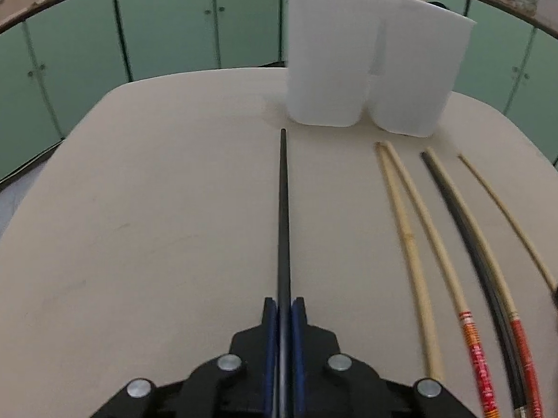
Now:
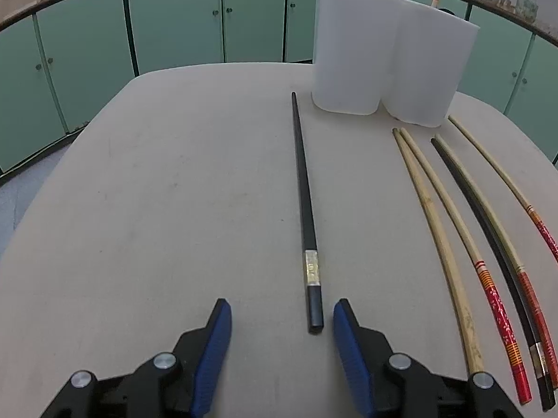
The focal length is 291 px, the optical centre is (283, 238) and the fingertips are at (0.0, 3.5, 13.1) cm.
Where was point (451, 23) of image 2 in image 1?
[442, 18]
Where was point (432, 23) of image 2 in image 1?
[421, 18]
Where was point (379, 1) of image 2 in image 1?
out of view
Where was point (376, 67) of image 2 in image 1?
[357, 71]
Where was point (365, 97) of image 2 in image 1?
[345, 106]
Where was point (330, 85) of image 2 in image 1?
[305, 95]
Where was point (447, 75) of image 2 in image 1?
[439, 77]
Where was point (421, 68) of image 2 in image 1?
[408, 71]
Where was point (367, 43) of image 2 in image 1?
[345, 44]
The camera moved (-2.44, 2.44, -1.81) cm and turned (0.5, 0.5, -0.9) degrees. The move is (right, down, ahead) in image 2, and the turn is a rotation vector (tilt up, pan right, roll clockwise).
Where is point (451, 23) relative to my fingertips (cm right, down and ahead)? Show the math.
Match in image 1: (442, 18)
Lens distortion: too large to triangulate
Depth ≈ 16.4 cm
Right of the camera ≈ 14.3 cm
Down from the camera ≈ -18.3 cm
From the fingertips = (right, down, depth) - fingertips = (14.3, -18.3, 16.4) - (0.0, 3.5, 13.1) = (14.3, -21.8, 3.3) cm
Between the fingers? no
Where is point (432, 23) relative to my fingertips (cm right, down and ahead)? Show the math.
Match in image 1: (421, 18)
Lens distortion: too large to triangulate
Depth ≈ 16.9 cm
Right of the camera ≈ 12.6 cm
Down from the camera ≈ -18.1 cm
From the fingertips = (right, down, depth) - fingertips = (12.6, -18.1, 16.9) - (0.0, 3.5, 13.1) = (12.6, -21.6, 3.8) cm
Between the fingers? no
